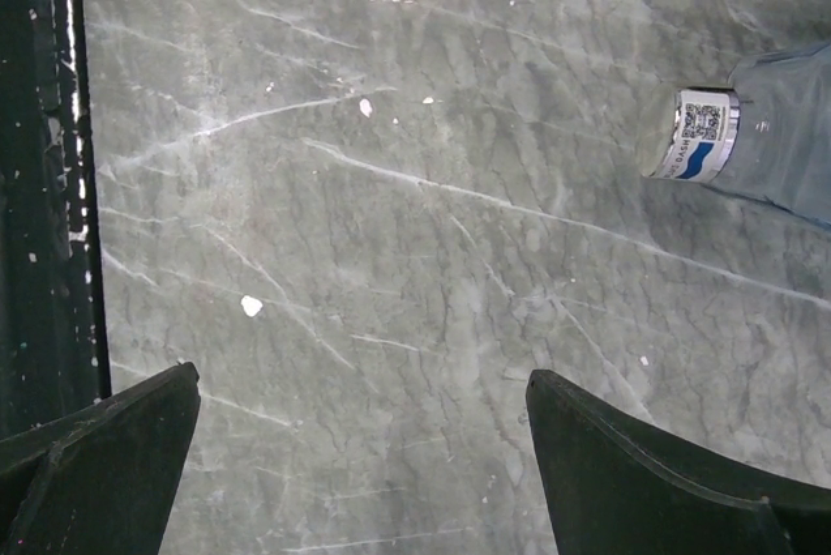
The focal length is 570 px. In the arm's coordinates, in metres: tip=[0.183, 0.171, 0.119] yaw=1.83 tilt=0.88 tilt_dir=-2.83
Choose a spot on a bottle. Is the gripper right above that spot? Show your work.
Bottle: pixel (799, 140)
Where the gripper would land: (386, 352)
Gap right in the picture ≈ 0.135 m
Gap up in the picture ≈ 0.072 m
Picture right, in the arm's axes = (cos(yaw), sin(yaw)) = (cos(1.83), sin(1.83)) = (-0.256, 0.967)
Picture up, in the arm's axes = (-sin(yaw), cos(yaw)) = (-0.967, -0.256)
Move = gap right × picture right + gap up × picture up = 0.135 × (-0.256, 0.967) + 0.072 × (-0.967, -0.256) = (-0.104, 0.112) m
Target = tip + move = (0.183, 0.171) + (-0.104, 0.112) = (0.079, 0.283) m
Length of the move = √((-0.104)² + 0.112²) = 0.153 m
Lined up (within 0.02 m)? 0.153 ≥ 0.02, so no
